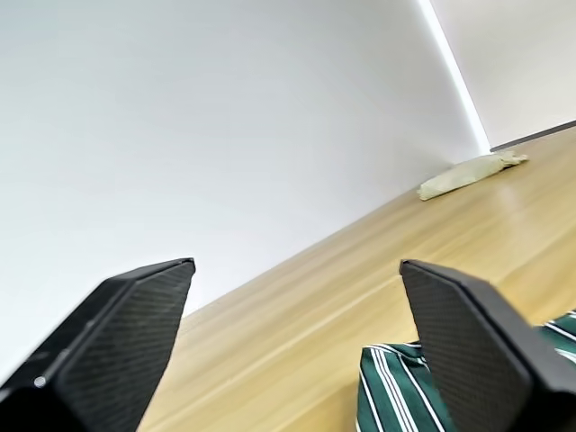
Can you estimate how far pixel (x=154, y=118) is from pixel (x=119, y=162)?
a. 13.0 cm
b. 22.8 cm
a. 13.0 cm
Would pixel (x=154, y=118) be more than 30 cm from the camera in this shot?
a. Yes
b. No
a. Yes
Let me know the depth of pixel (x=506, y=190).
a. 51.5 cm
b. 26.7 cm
a. 51.5 cm
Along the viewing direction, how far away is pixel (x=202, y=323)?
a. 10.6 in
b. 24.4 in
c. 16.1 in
b. 24.4 in
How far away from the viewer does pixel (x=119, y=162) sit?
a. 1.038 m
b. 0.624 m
b. 0.624 m
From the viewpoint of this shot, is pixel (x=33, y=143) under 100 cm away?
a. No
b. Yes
b. Yes
